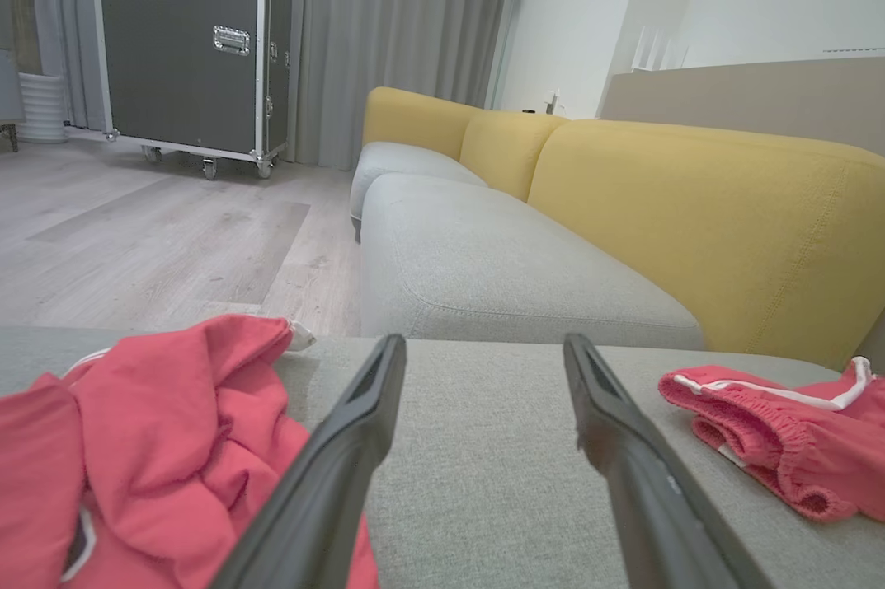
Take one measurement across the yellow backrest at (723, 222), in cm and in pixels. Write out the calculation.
True size ~ 41.8 cm
Edge pixels: (706, 338), (738, 132)
Size in pixels = sqrt((738 - 706)**2 + (338 - 132)**2) = 208 px
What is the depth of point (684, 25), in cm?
160.1
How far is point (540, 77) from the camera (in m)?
2.247
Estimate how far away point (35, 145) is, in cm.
196.5
